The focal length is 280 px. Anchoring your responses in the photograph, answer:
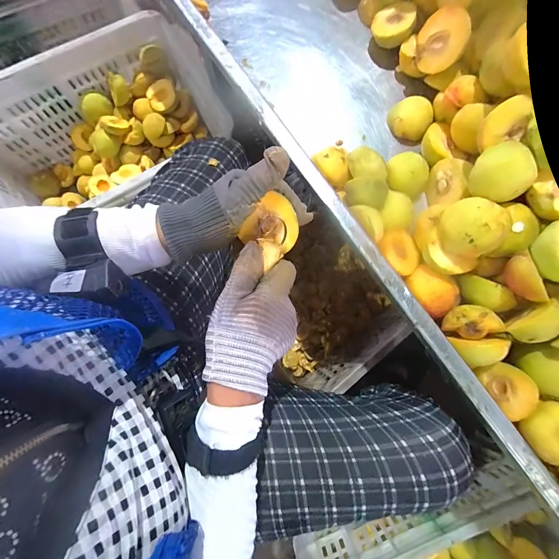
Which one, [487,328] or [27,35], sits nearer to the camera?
[487,328]

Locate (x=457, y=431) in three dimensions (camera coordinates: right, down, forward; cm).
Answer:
(19.2, 16.4, 30.7)

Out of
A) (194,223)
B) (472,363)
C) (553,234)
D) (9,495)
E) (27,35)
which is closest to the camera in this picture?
(9,495)

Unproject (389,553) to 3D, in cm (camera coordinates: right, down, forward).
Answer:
(16.9, 42.2, 43.9)

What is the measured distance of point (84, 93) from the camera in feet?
2.133

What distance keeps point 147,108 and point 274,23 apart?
353mm

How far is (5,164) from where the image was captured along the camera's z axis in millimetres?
708

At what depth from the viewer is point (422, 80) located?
426mm

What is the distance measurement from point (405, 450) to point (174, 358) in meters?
0.262

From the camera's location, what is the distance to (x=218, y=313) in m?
0.250

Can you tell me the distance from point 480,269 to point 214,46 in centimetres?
45.7

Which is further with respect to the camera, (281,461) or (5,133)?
(5,133)

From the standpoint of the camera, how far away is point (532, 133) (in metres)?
0.294

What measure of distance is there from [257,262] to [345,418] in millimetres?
210

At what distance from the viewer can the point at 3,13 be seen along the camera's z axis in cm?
57.1

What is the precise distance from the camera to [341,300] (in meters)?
0.693

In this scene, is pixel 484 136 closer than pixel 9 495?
No

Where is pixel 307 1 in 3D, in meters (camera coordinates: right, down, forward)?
(0.046, -0.455, 0.466)

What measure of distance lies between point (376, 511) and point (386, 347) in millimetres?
245

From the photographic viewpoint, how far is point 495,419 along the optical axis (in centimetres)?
30.6

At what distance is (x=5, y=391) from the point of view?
0.533 feet

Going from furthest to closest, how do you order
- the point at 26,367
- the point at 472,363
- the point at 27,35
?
the point at 27,35 → the point at 472,363 → the point at 26,367

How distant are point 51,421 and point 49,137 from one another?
80.9 centimetres
